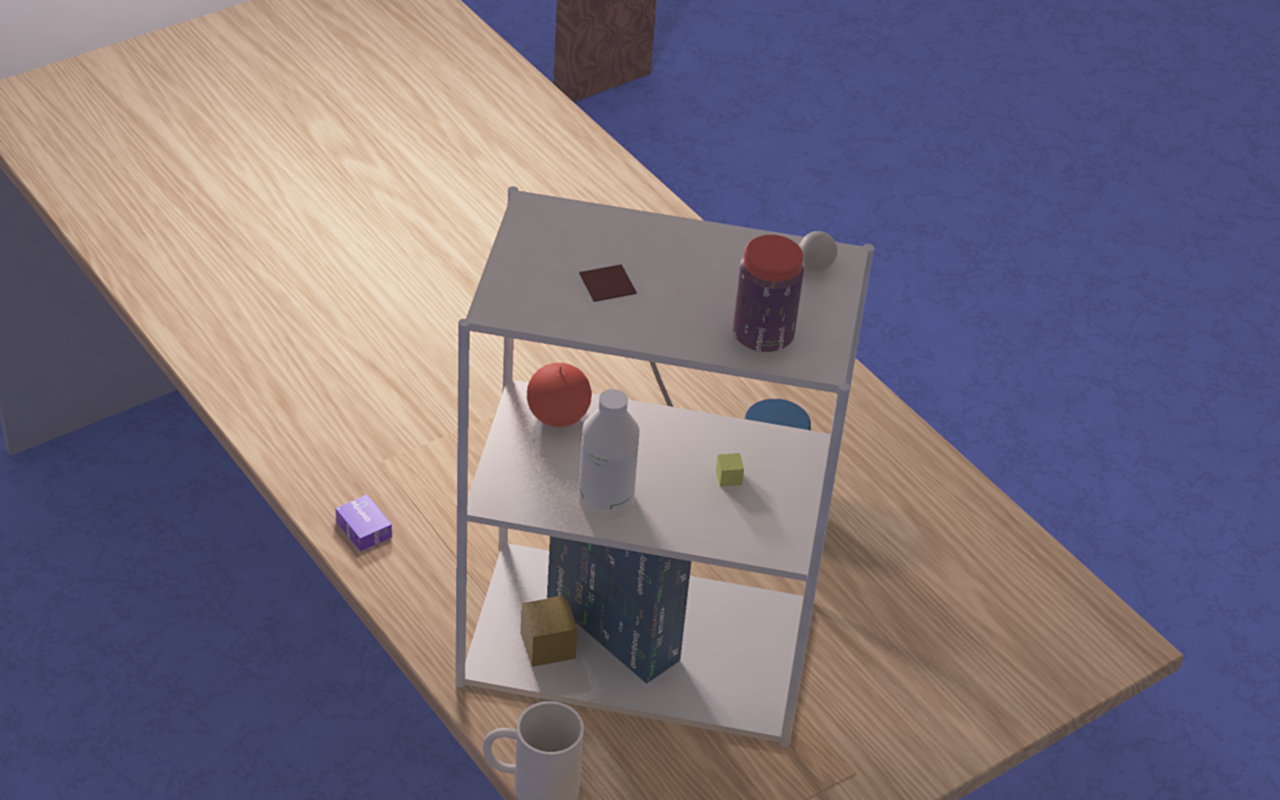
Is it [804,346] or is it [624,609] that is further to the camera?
[624,609]

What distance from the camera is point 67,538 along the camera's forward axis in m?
3.754

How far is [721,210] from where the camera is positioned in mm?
4492

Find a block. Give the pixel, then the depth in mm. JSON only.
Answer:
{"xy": [548, 630], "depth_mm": 2601}

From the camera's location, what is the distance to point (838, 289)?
2.309m

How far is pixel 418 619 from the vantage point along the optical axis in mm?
2687

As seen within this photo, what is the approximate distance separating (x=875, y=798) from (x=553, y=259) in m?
0.720

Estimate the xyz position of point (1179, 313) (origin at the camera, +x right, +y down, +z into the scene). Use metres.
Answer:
(1.032, -0.166, 4.348)

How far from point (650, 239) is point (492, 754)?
0.598m

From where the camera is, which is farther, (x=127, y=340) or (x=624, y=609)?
(x=127, y=340)

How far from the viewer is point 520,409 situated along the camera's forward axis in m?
2.547

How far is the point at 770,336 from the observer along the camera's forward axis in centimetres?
221.1

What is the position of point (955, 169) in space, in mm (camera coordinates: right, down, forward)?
(644, -470, 4636)

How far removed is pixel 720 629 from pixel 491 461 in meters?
0.387

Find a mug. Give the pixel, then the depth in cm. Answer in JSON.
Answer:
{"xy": [543, 752], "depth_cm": 242.3}

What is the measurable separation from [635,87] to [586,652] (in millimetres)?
2330

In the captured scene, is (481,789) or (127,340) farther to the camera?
(127,340)

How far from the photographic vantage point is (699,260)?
2.329m

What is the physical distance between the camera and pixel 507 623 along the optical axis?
2.675 metres
